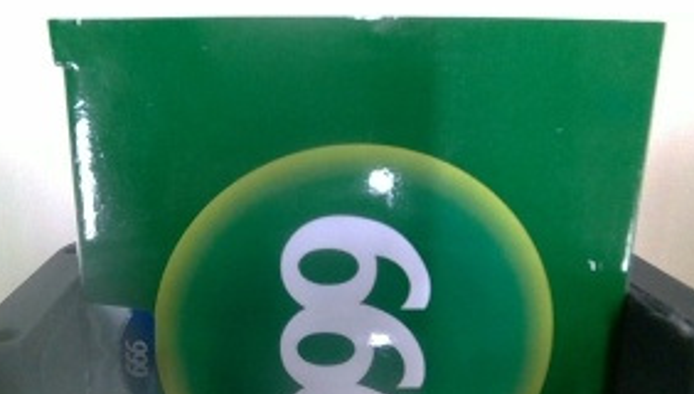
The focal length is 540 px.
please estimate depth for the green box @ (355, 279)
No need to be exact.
7 centimetres.

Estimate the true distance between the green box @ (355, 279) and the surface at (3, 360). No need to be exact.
5 centimetres.

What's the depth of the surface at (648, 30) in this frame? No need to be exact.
7 centimetres.

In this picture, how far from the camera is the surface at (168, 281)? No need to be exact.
7 centimetres.

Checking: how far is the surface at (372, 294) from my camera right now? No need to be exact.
7 centimetres.

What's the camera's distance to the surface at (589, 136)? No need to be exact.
7 centimetres.

